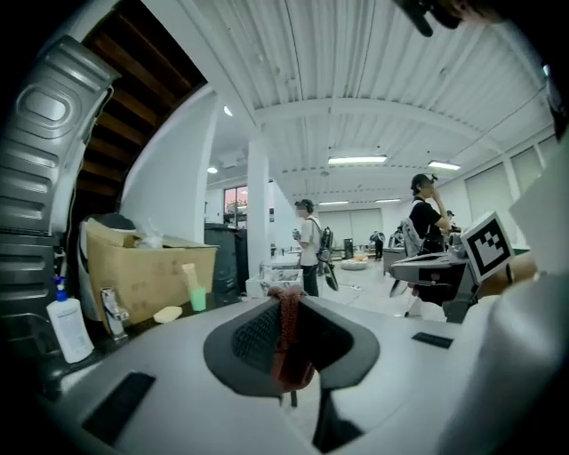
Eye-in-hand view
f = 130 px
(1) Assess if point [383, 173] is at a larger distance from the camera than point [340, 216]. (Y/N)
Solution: N.
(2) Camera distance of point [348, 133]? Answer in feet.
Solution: 6.6
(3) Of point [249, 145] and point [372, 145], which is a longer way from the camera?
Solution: point [372, 145]
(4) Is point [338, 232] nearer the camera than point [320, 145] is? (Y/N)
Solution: N.
